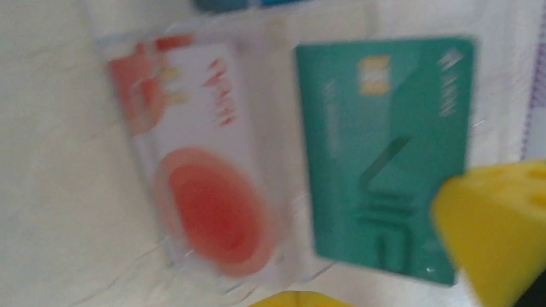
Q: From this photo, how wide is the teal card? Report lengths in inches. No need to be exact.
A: about 2 inches
